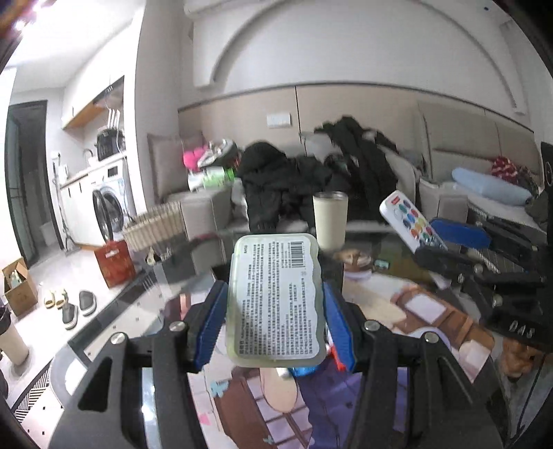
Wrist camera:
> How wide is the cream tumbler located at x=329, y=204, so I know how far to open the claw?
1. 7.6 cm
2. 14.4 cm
1
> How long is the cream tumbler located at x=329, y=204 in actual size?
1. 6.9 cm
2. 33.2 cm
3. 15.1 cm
3
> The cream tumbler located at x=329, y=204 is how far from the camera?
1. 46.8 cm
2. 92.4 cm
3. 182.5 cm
1
